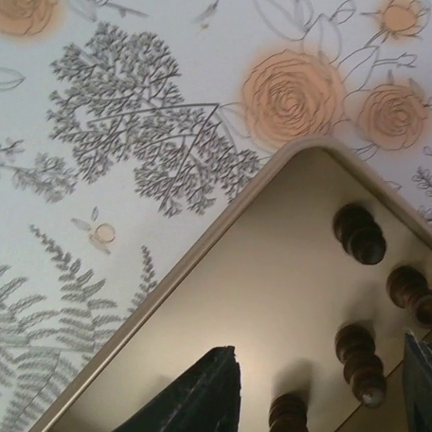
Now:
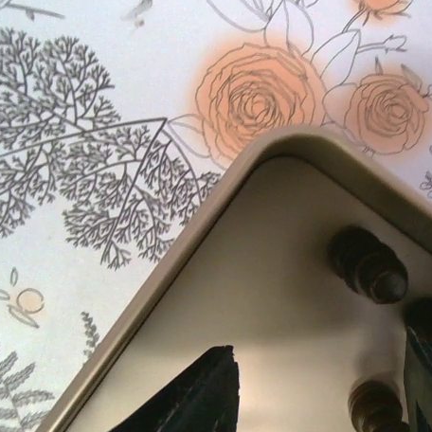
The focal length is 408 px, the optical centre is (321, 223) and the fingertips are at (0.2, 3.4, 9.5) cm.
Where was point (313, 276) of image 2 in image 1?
[318, 239]
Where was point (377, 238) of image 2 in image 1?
[371, 216]
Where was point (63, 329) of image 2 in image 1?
[128, 257]
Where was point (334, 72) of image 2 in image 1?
[354, 79]
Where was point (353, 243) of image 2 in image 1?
[352, 218]
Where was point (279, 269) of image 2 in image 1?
[293, 231]
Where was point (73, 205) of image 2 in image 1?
[142, 164]
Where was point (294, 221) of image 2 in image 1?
[310, 200]
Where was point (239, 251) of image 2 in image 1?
[265, 222]
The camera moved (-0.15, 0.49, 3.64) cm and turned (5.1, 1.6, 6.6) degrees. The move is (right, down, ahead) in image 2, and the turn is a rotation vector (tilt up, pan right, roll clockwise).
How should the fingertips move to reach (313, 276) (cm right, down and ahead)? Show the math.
In image 1: (318, 239)
Lens distortion: small
Corrected for the turn = (318, 239) rotated by (-5.1, -1.6, -6.6) degrees = (311, 276)
Disparity in x = 311 - 313 = -2 px, too small to triangulate
Depth ≈ 12.6 cm
Right of the camera = (x - centre x) * depth / focal length = (313 - 321) * 12.6 / 408 = -0.2 cm
Down from the camera = (y - centre y) * depth / focal length = (276 - 223) * 12.6 / 408 = 1.6 cm
Offset = (right, down, depth) - fingertips = (-0.2, 1.6, 12.6) - (0.2, 3.4, 9.5) = (-0.4, -1.8, 3.1) cm
Between the fingers? no
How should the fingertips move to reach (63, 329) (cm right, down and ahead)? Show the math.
In image 1: (128, 257)
Lens distortion: small
Corrected for the turn = (128, 257) rotated by (-5.1, -1.6, -6.6) degrees = (119, 318)
Disparity in x = 119 - 63 = 56 px
Pixels from centre = 119 - 321 = -202 px
Depth = (focal length * move right - pixels from centre * move ahead) / disparity = (408 * (-0.15) - (-202) * 3.64) / 56 = (-61.2 - (-735.28)) / 56 = 674.08 / 56 = 12.0 cm
Right of the camera = (x - centre x) * depth / focal length = (63 - 321) * 12.0 / 408 = -7.6 cm
Down from the camera = (y - centre y) * depth / focal length = (329 - 223) * 12.0 / 408 = 3.1 cm
Offset = (right, down, depth) - fingertips = (-7.6, 3.1, 12.0) - (0.2, 3.4, 9.5) = (-7.8, -0.3, 2.5) cm
Between the fingers? no
